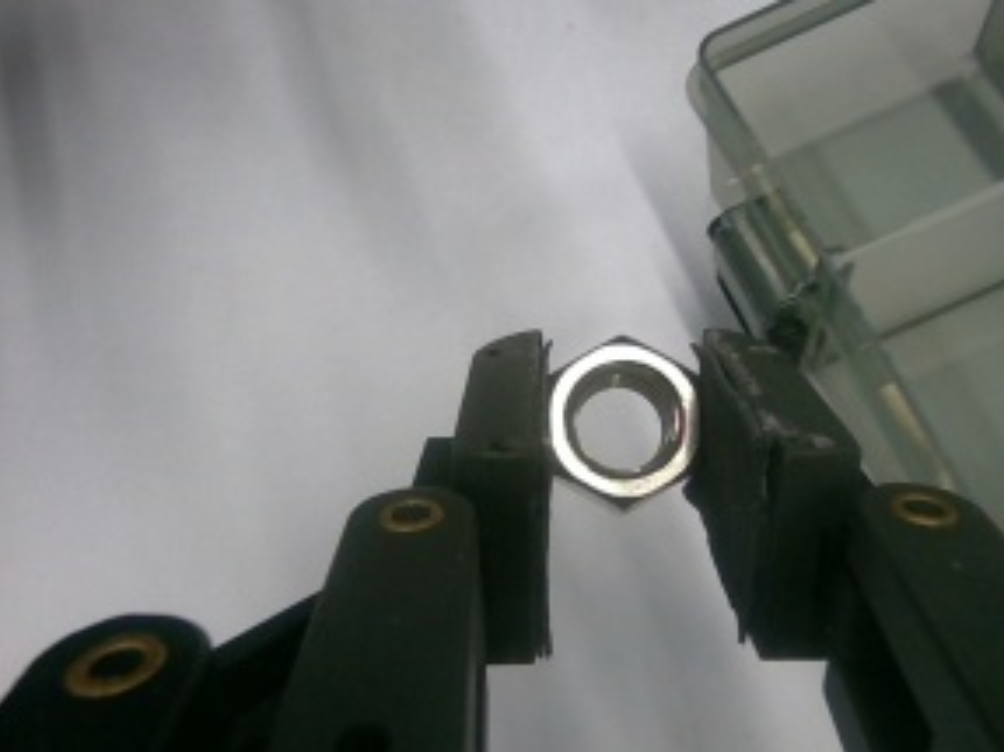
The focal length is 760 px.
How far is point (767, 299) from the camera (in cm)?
12.7
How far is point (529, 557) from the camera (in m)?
0.078
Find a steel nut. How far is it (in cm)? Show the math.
Pixel: (624, 365)
Opposite edges: (624, 341), (624, 508)
Apparent span = 508 − 341 = 167 px
True span ≈ 2.0 cm
Depth = focal length × true span ÷ apparent span = 760 × 2.0 ÷ 167 = 9.1 cm
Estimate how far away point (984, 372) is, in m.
0.146
